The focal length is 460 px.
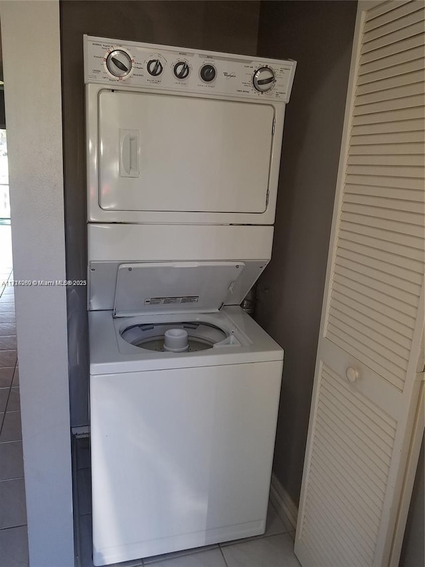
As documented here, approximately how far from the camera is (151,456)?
1.67m

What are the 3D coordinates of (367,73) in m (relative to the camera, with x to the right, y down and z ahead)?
(0.46, -0.62, 1.35)

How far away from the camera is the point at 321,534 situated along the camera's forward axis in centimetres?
167

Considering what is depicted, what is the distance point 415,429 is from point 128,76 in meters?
1.36

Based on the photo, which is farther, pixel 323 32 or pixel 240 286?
pixel 240 286

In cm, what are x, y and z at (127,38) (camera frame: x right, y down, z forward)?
(-37, -107, 200)

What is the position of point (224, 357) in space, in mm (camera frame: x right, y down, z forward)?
(44, 267, 1656)

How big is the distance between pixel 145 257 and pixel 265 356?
578 mm

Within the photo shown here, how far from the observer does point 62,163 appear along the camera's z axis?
1281 millimetres

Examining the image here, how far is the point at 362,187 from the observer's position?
1385 millimetres

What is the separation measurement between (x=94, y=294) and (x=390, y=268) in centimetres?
116

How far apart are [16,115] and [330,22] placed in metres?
1.16

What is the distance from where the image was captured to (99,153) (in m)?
1.53

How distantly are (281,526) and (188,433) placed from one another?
2.42 feet

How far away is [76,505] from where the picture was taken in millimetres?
2041

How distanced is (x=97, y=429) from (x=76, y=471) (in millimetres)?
835

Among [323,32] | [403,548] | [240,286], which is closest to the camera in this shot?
[403,548]

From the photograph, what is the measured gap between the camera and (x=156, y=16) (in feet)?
6.62

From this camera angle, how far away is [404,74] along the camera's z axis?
1.20m

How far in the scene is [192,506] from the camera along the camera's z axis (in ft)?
5.89

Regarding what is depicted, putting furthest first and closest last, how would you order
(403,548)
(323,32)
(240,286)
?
(240,286) > (323,32) > (403,548)
